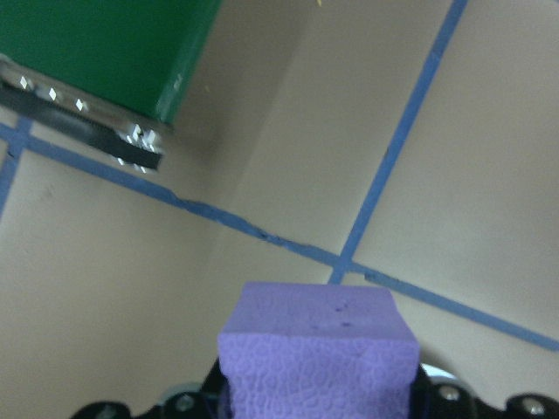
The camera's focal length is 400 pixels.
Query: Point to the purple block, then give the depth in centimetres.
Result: (319,349), 11.9 cm
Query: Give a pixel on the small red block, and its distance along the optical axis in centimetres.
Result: I don't see a small red block.
